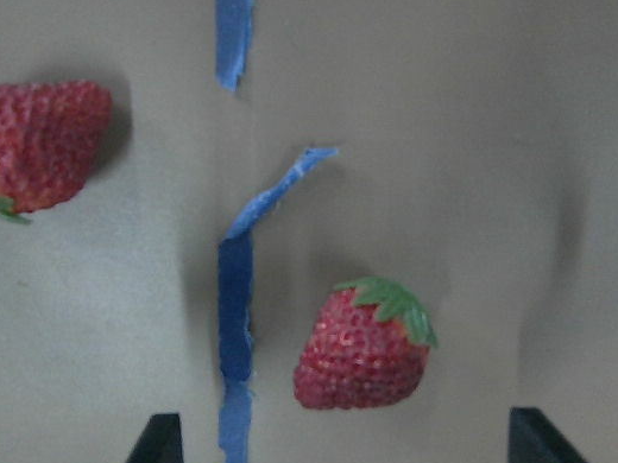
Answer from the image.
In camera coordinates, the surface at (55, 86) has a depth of 5.1in.
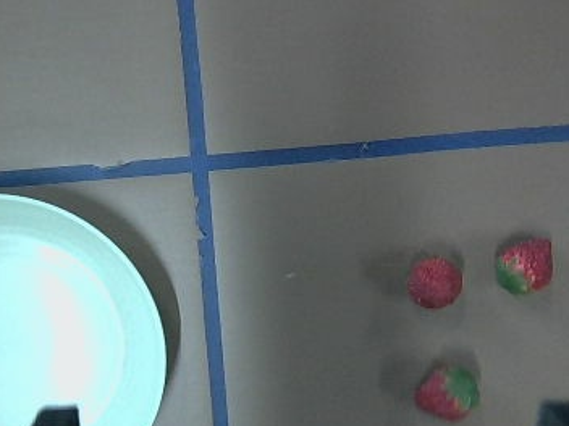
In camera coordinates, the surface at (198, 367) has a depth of 18.6in.
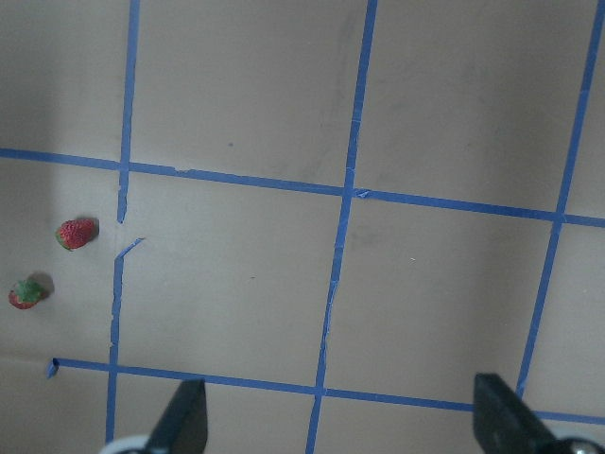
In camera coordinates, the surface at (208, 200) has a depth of 19.0in.
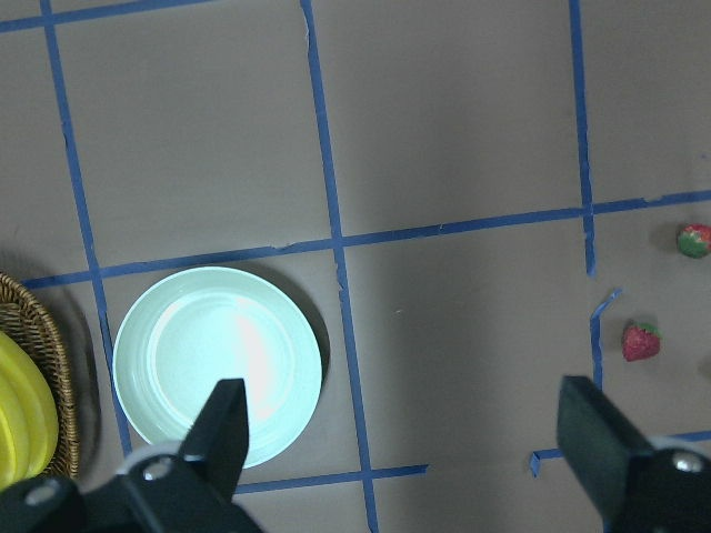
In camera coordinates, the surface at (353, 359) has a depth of 20.1in.
